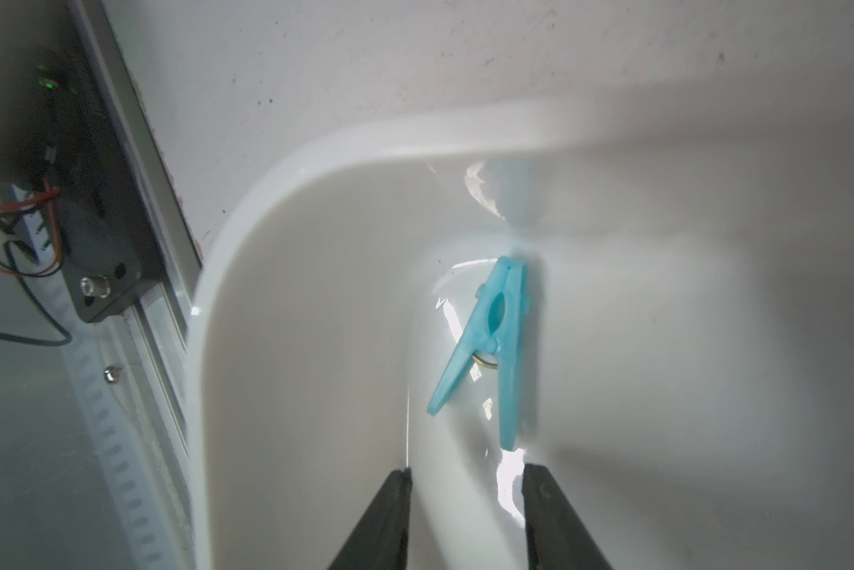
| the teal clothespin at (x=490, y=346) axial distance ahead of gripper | 22 mm |
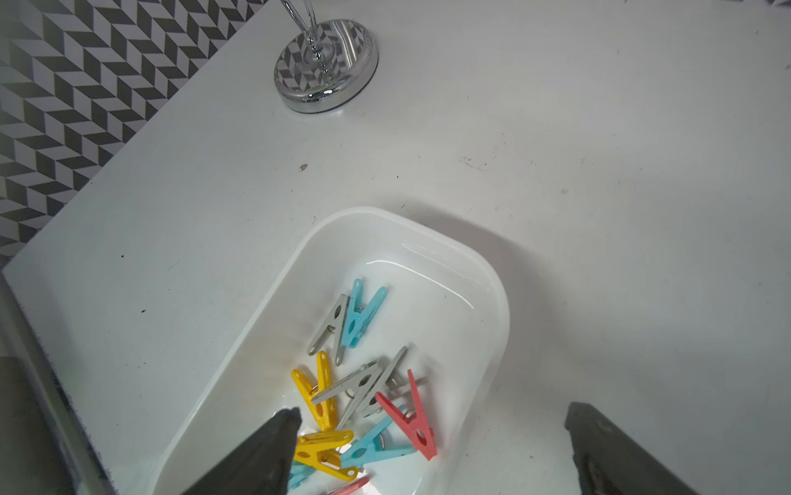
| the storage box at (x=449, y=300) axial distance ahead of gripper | 131 mm |
